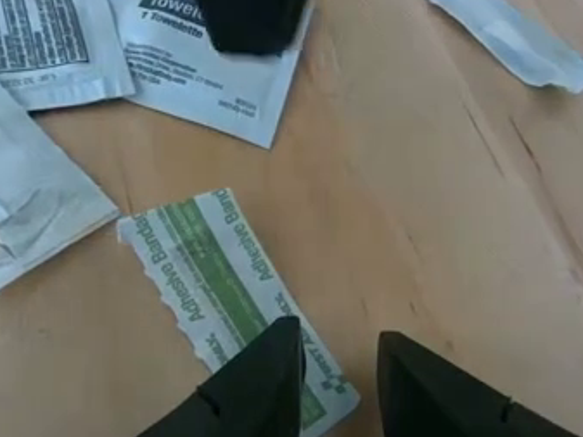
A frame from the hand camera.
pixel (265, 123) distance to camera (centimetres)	11.8
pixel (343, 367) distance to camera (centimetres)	9.8
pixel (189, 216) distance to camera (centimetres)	10.3
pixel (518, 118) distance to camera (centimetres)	13.7
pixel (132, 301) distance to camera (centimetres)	9.5
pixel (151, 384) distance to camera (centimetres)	9.0
